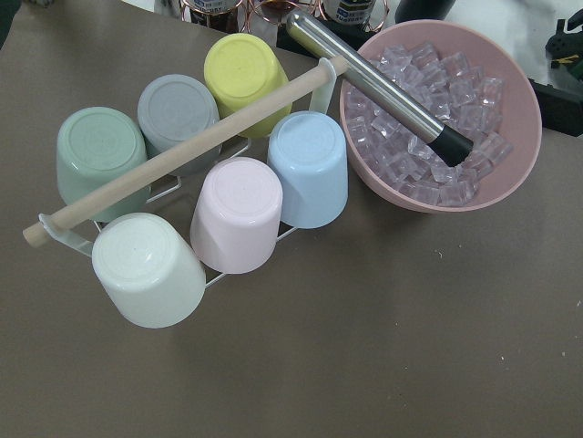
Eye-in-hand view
How far away from the viewer does pixel column 169, row 210 sit? Use a full sentence. -> The distance between the lens and pixel column 169, row 210 is 447 mm.
Measure the straight-line distance from pixel column 19, row 163 to pixel column 449, row 339. Use a full sentence. -> The Euclidean distance from pixel column 19, row 163 to pixel column 449, row 339 measures 485 mm.
depth from camera for pixel column 449, row 339
Use a full sentence. -> Pixel column 449, row 339 lies at roughly 444 mm from the camera.
Tell me the distance between the camera and pixel column 362, row 112. Use a full sentence. -> Pixel column 362, row 112 lies at roughly 431 mm from the camera.
Find the distance between pixel column 129, row 15 and the camera. Use a full sentence. -> From the lens, pixel column 129, row 15 is about 491 mm away.
What's the depth of pixel column 511, row 403 in this frame? Use a full sentence. -> In camera coordinates, pixel column 511, row 403 has a depth of 436 mm.
Any idea how far pixel column 362, row 112 is from pixel column 129, row 15? Use a full sentence. -> A string stretched from pixel column 362, row 112 to pixel column 129, row 15 would measure 296 mm.
